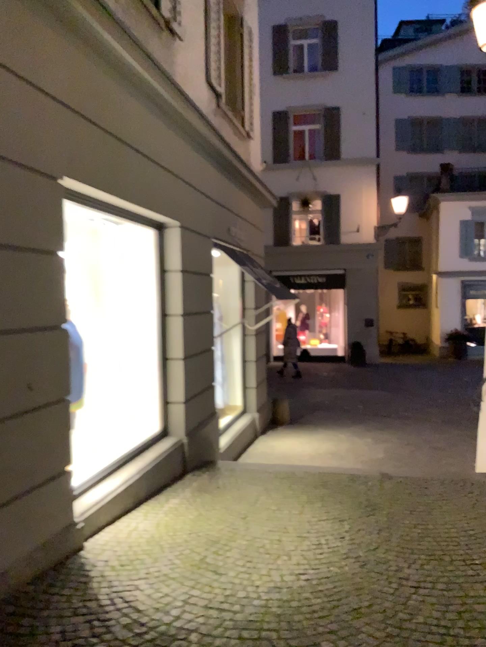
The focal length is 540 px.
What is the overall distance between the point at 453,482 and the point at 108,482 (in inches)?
107

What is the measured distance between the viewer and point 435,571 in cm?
286

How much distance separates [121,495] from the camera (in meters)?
3.66

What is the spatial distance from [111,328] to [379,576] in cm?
313

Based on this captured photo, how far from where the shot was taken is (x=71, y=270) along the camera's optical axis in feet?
15.7

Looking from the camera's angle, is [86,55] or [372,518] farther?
[372,518]

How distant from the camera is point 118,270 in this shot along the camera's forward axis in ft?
16.3

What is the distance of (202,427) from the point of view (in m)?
5.00

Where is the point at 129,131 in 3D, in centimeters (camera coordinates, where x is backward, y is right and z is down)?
(-379, -79, -129)

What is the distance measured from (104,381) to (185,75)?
2798 millimetres

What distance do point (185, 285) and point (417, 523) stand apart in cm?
275

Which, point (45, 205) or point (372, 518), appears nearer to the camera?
point (45, 205)

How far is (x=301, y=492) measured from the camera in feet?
13.7

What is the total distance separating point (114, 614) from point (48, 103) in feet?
8.17

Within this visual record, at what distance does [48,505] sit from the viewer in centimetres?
282

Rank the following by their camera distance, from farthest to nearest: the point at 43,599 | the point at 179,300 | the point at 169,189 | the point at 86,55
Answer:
the point at 179,300 > the point at 169,189 > the point at 86,55 > the point at 43,599

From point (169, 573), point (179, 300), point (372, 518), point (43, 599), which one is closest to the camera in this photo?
point (43, 599)

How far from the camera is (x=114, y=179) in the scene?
11.7 feet

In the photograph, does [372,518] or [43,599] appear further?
[372,518]

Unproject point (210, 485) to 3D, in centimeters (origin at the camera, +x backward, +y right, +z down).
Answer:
(-437, -26, 136)

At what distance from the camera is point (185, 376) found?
4.93 m

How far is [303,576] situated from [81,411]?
2653 mm

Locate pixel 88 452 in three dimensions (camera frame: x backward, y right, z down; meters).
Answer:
(-4.64, -1.31, 1.16)
